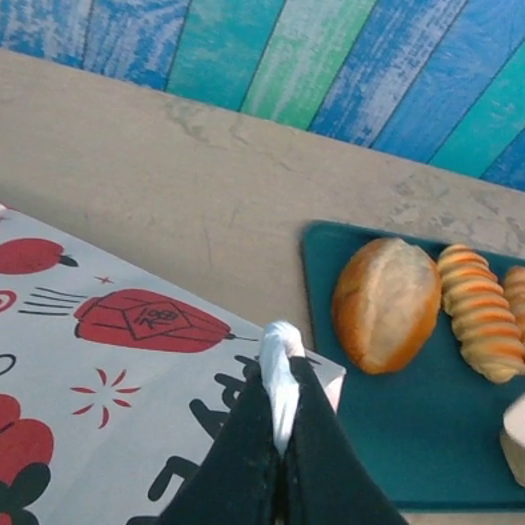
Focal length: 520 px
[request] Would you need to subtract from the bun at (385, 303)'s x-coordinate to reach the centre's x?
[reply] yes
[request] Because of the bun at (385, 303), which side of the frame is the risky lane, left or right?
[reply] right
